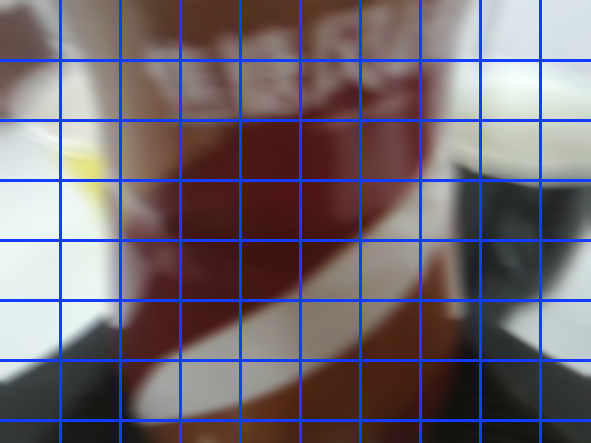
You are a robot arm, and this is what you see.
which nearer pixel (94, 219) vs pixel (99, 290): pixel (99, 290)
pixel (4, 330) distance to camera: 297 mm
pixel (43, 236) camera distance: 356 mm
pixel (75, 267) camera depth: 330 mm
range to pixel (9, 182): 411 mm
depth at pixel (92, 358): 76 mm
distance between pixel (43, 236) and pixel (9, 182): 93 mm
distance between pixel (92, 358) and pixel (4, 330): 277 mm
